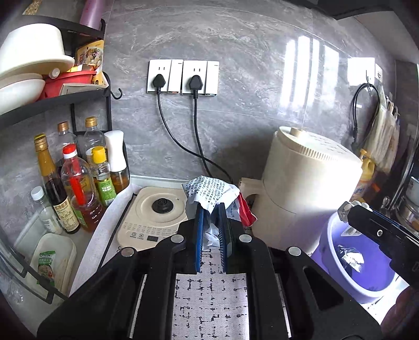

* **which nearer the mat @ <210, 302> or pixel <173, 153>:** The mat @ <210, 302>
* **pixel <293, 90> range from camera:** 0.359 m
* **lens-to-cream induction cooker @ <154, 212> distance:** 0.381 m
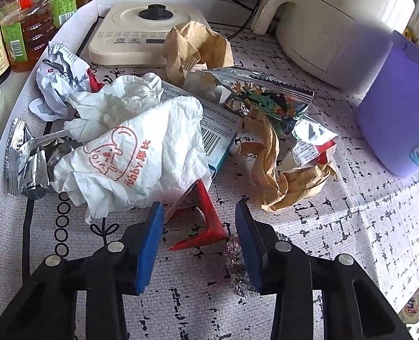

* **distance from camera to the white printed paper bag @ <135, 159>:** 0.118 m
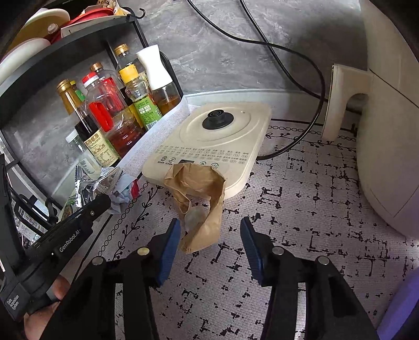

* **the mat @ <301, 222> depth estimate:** 0.145 m
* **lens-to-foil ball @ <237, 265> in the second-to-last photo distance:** 0.121 m
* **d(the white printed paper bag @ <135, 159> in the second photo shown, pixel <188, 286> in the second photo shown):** 0.089 m
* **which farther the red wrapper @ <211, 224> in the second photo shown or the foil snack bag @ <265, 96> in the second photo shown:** The foil snack bag
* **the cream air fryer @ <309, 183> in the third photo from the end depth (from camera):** 0.231 m
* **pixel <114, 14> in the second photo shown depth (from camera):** 0.262 m
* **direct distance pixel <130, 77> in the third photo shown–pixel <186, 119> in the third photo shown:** 0.152 m
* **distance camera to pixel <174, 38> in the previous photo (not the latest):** 0.180 m
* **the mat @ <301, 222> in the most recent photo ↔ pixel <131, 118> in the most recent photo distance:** 0.334 m
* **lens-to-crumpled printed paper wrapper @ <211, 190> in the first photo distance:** 0.121 m
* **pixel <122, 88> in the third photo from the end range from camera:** 0.352 m
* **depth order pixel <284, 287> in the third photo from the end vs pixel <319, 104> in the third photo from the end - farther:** Pixel <319, 104> in the third photo from the end
